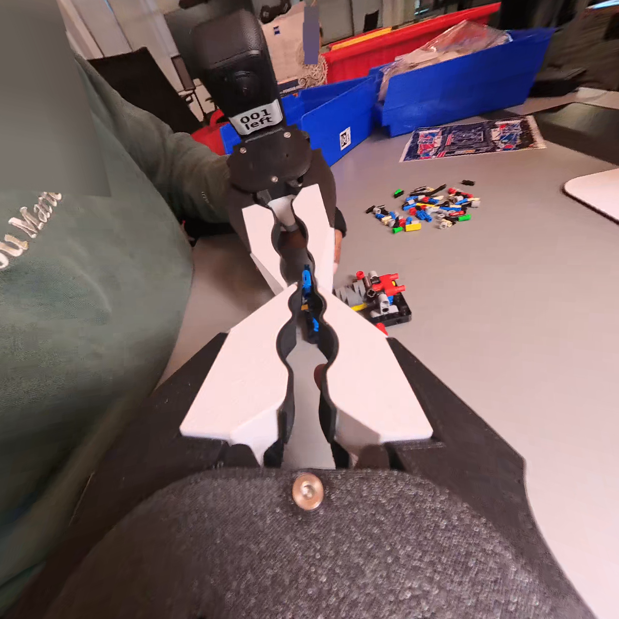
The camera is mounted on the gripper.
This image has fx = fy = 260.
Which one is closer to the lens, point (212, 372) or point (601, 416), in this image? Answer: point (212, 372)
Tell me how far it is between point (304, 425) and point (212, 372). Report lengths in cm. Answer: 12.0
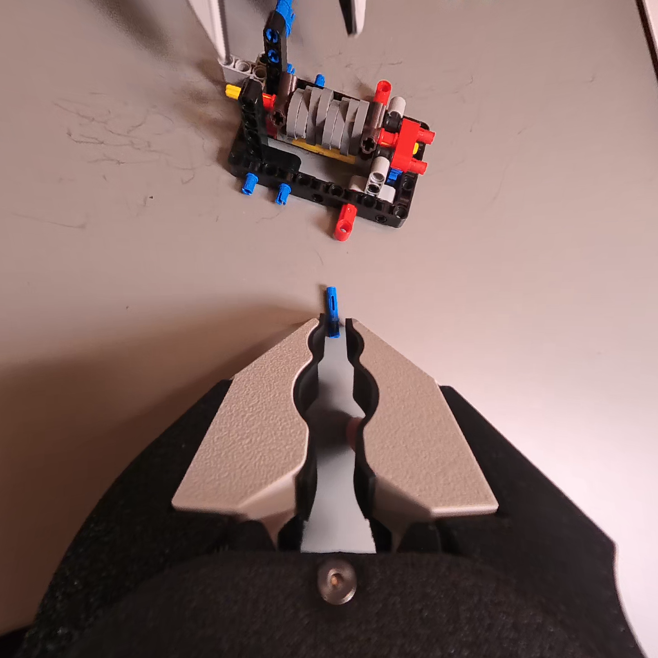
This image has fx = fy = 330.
Tell me how far it is between point (167, 43) and point (353, 137). Report lengths in cm. Answer: 10.9
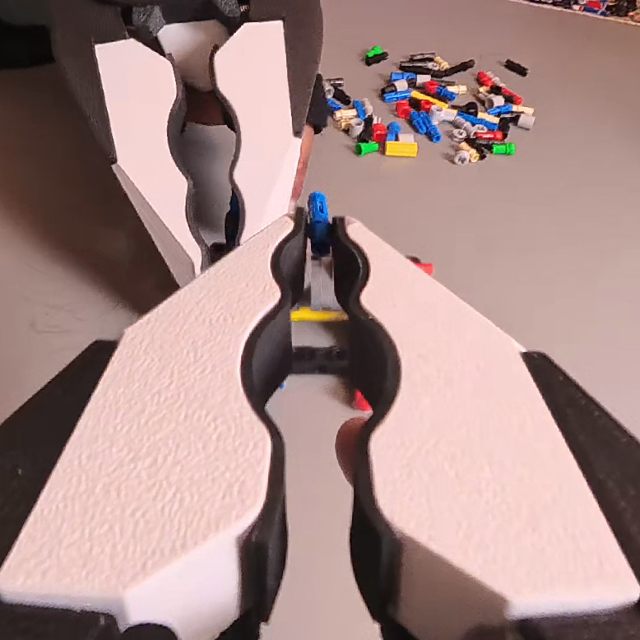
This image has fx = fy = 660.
Tell me how far it is between point (170, 471) and point (300, 273). Report lengths in cm. Answer: 5.8
